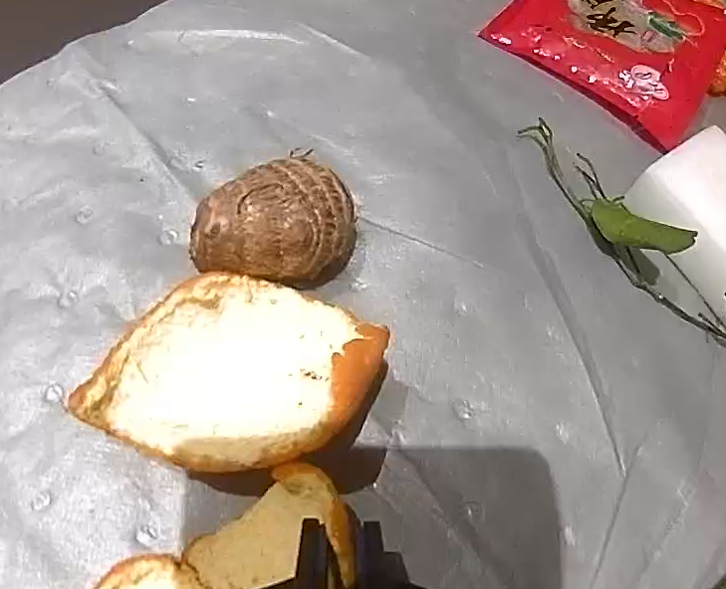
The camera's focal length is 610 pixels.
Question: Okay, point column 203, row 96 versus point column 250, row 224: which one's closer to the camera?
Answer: Point column 250, row 224

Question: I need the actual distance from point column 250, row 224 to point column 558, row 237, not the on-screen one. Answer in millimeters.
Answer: 99 mm

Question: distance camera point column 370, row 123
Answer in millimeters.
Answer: 200 mm

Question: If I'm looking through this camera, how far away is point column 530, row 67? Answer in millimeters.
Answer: 232 mm

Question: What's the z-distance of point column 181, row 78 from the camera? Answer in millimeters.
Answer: 200 mm

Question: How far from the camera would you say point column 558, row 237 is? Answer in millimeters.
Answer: 190 mm

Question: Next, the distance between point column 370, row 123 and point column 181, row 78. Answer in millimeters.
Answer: 68 mm

